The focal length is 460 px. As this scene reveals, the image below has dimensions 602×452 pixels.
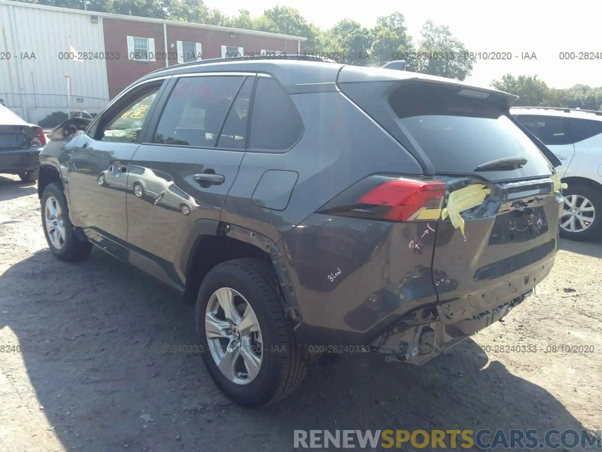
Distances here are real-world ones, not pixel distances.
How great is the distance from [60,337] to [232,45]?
94.5 ft

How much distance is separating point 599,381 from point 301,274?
2.44 meters

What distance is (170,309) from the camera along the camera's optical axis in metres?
4.00

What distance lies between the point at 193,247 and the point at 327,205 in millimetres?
1161

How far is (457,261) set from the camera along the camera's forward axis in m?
2.12

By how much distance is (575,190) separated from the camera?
6466 millimetres

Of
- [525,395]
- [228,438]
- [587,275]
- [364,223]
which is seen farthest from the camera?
[587,275]

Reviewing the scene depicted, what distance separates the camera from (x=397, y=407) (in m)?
2.83

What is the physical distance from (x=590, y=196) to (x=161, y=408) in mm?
6261

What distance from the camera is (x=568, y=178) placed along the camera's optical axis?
6.53m

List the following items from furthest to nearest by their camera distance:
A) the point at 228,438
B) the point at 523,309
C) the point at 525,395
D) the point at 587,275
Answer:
1. the point at 587,275
2. the point at 523,309
3. the point at 525,395
4. the point at 228,438

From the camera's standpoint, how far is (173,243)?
3111 millimetres

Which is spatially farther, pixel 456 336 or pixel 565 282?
pixel 565 282

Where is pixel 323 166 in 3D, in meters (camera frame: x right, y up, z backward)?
(0.11, 0.29, -2.22)

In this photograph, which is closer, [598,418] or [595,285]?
[598,418]

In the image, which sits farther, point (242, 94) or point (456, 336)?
point (242, 94)

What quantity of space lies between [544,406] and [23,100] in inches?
1057

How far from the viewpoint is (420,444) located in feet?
8.29

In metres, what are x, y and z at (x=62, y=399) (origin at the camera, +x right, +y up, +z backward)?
(-1.46, -1.05, -2.78)

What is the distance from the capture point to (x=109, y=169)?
3726 millimetres

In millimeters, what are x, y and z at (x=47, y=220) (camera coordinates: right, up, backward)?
(-2790, 62, -5031)

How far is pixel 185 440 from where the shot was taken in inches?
97.4

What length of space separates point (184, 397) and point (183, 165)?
147 cm
